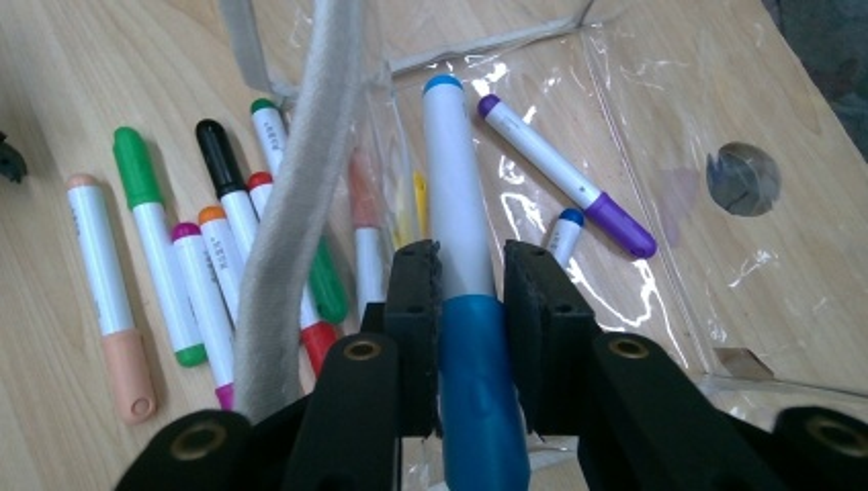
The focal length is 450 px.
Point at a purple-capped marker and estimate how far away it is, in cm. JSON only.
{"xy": [568, 179], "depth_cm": 26.2}
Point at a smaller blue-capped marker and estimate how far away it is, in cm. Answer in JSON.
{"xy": [561, 234], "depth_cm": 25.6}
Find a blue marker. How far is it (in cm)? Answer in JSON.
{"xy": [457, 307], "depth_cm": 10.7}
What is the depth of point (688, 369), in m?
0.262
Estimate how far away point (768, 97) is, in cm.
29.8
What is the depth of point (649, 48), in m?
0.295
